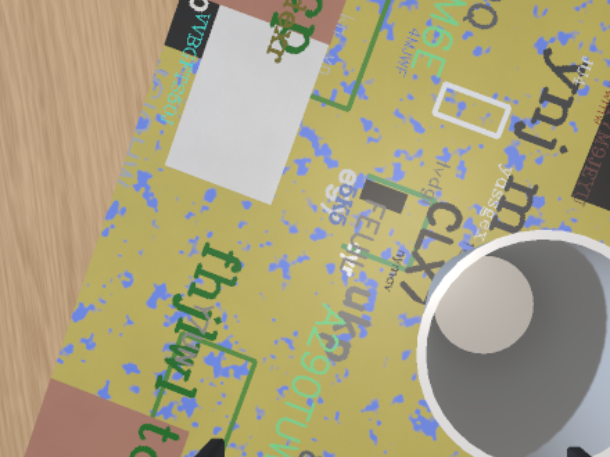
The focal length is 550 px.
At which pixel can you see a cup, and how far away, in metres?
(542,351), 0.232 metres

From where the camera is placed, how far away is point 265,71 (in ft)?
0.908

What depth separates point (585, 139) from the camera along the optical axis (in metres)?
0.255

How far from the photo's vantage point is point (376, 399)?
272 millimetres

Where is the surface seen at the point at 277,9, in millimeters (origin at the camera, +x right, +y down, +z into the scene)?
(-13, -107, 275)

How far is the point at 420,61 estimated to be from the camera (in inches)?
10.47

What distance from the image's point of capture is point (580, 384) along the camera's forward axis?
0.637 feet

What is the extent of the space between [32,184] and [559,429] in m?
0.271

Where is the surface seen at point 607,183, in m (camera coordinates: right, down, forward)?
(0.147, -0.022, 0.254)

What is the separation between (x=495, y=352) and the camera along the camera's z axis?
0.849ft

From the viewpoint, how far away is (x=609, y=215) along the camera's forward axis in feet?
0.835

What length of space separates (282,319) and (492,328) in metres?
0.105

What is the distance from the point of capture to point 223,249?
0.281 metres
